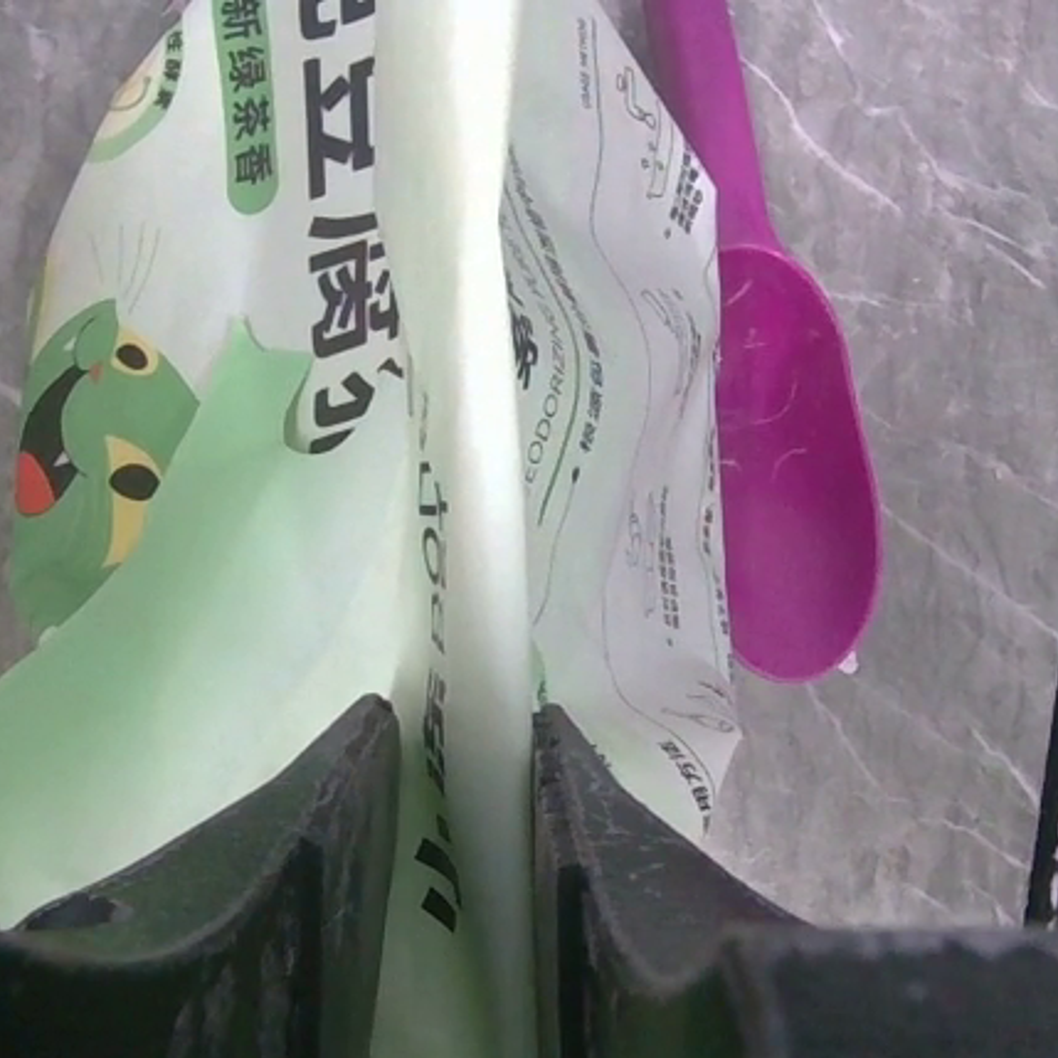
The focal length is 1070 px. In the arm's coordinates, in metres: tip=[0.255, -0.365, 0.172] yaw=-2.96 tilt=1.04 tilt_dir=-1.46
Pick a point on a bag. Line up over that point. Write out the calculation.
Bag: pixel (366, 479)
Spot straight below the gripper: (461, 723)
Offset right in the picture ≈ -0.014 m
Offset up in the picture ≈ 0.038 m
Picture right, in the arm's axes = (cos(yaw), sin(yaw)) = (cos(-2.96), sin(-2.96)) = (-0.984, -0.181)
Picture up, in the arm's axes = (-sin(yaw), cos(yaw)) = (0.181, -0.984)
Move = offset right * picture right + offset up * picture up = -0.014 * (-0.984, -0.181) + 0.038 * (0.181, -0.984) = (0.021, -0.035) m
Target = tip + move = (0.255, -0.365) + (0.021, -0.035) = (0.276, -0.400) m
Length of the move = sqrt(0.021^2 + (-0.035)^2) = 0.041 m
Lined up already (within 0.02 m)? 0.041 >= 0.02, so no
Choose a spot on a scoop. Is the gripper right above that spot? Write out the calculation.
Scoop: pixel (795, 457)
Spot straight below the gripper: (461, 723)
Offset right in the picture ≈ 0.103 m
Offset up in the picture ≈ 0.080 m
Picture right, in the arm's axes = (cos(yaw), sin(yaw)) = (cos(-2.96), sin(-2.96)) = (-0.984, -0.181)
Picture up, in the arm's axes = (-sin(yaw), cos(yaw)) = (0.181, -0.984)
Move = offset right * picture right + offset up * picture up = 0.103 * (-0.984, -0.181) + 0.080 * (0.181, -0.984) = (-0.087, -0.097) m
Target = tip + move = (0.255, -0.365) + (-0.087, -0.097) = (0.168, -0.462) m
Length of the move = sqrt((-0.087)^2 + (-0.097)^2) = 0.130 m
Lined up (within 0.02 m)? 0.130 >= 0.02, so no
